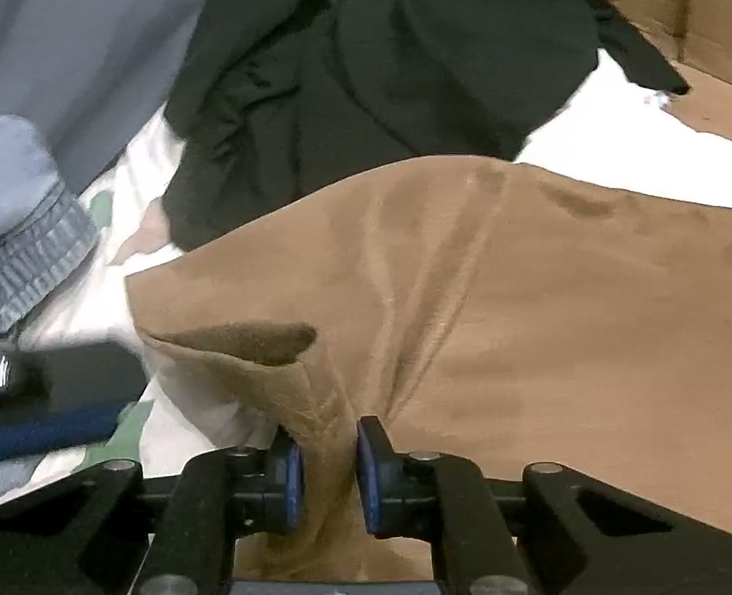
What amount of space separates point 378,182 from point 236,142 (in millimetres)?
107

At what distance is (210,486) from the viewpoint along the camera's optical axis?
8.0 cm

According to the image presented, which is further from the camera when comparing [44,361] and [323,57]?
[323,57]

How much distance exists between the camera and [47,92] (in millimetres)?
321

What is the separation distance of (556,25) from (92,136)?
31.4cm

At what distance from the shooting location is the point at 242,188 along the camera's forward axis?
29.9 centimetres

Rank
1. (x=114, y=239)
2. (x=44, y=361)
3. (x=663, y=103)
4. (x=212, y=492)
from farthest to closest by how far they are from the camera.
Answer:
1. (x=663, y=103)
2. (x=114, y=239)
3. (x=44, y=361)
4. (x=212, y=492)

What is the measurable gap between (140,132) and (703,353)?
0.378 meters

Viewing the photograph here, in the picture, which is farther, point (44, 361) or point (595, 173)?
point (595, 173)

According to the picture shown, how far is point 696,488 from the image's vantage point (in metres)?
0.176

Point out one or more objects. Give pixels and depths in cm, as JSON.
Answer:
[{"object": "brown shirt", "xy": [571, 326], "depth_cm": 22.6}]

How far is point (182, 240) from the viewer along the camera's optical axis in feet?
1.016

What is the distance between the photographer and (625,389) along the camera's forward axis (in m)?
0.206

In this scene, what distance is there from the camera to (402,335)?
0.228 meters

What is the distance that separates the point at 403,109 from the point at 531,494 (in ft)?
0.767

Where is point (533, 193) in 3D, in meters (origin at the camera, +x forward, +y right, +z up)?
(0.262, 0.081, 0.050)

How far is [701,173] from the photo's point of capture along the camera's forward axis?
288 mm

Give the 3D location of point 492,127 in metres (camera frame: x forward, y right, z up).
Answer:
(0.268, 0.064, 0.085)
